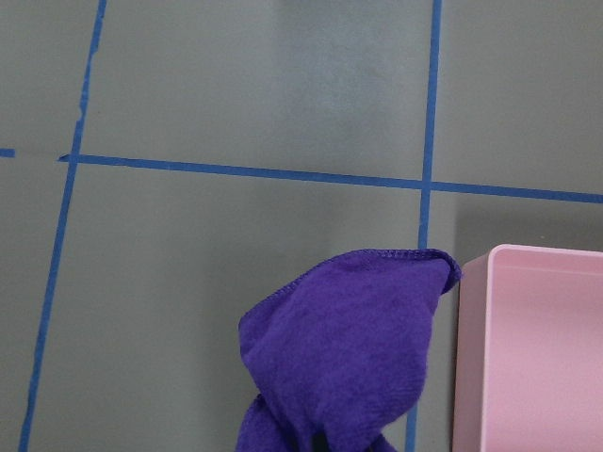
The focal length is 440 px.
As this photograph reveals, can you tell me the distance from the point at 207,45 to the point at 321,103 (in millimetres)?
154

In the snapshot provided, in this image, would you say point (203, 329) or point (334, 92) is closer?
point (203, 329)

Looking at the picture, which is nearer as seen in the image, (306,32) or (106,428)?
(106,428)

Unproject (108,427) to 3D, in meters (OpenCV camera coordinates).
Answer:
(-0.206, 0.217, 0.463)

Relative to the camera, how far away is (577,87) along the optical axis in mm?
492

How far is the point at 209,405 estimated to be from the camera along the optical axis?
46.1 cm

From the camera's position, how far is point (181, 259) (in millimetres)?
484

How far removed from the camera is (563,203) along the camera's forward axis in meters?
0.474

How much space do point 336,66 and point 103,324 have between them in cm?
39.3

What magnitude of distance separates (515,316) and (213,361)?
32.3cm

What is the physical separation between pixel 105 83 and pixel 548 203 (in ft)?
1.726

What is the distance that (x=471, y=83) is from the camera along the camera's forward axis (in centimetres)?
49.8

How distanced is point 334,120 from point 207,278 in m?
0.228

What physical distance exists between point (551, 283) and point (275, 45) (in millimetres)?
406

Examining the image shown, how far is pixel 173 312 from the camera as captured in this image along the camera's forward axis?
0.476m

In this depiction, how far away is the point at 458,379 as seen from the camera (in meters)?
0.440

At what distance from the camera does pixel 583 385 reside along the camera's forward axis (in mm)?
443

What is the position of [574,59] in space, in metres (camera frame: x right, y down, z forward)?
(0.311, -0.189, 0.496)

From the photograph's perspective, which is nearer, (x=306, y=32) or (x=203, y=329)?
(x=203, y=329)

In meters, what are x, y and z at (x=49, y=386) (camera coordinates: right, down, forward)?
(-0.275, 0.176, 0.472)

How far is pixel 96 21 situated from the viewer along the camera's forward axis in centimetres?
53.1
